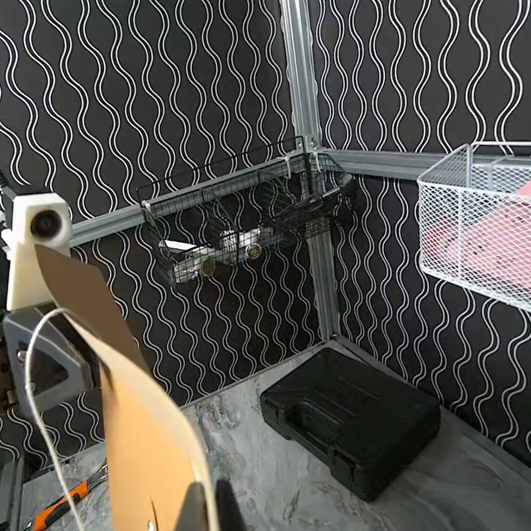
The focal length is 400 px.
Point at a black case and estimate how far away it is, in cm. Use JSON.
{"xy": [357, 416], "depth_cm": 62.7}
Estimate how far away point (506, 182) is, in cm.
44.5
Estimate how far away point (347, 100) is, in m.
0.715
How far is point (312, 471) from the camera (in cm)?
63.2
